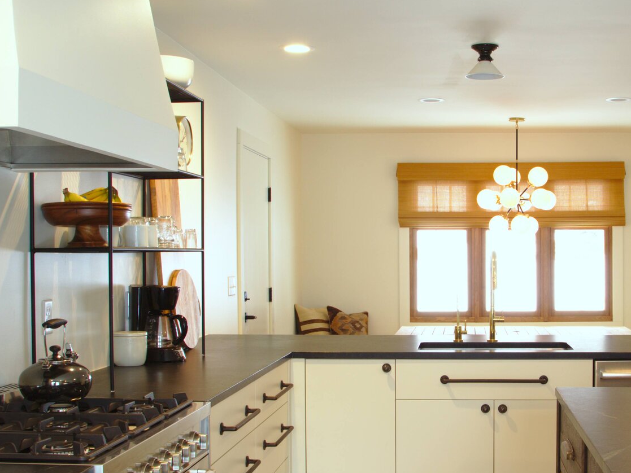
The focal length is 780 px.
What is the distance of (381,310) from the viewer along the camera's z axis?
7.14 m

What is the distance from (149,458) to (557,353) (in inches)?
78.7

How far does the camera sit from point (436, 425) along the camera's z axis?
3459mm

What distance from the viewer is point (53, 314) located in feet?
9.25

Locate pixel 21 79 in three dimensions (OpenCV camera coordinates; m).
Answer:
(-0.58, -0.32, 1.72)

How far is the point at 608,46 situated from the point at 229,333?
2.70 m

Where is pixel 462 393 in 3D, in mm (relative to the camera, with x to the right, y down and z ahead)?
(661, 703, 3430)

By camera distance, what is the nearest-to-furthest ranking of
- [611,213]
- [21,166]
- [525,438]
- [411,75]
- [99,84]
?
[99,84]
[21,166]
[525,438]
[411,75]
[611,213]

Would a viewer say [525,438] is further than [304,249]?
No

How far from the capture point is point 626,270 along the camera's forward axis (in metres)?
6.81

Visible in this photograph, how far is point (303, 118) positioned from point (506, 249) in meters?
2.20

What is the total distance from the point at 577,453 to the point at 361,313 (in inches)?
197

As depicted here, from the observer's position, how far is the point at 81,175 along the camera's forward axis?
10.2ft

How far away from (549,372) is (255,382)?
1283mm

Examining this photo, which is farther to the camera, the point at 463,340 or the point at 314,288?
the point at 314,288

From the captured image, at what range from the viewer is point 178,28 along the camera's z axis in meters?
3.86

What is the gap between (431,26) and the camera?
144 inches

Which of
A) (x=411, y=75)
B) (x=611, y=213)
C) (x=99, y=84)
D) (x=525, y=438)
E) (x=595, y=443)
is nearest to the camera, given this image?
(x=595, y=443)

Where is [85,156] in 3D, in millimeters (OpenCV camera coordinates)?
(-626, -222, 2343)

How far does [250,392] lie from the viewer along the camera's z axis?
292 centimetres

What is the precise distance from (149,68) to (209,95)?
219 centimetres

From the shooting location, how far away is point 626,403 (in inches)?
87.4

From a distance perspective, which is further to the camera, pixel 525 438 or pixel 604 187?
pixel 604 187
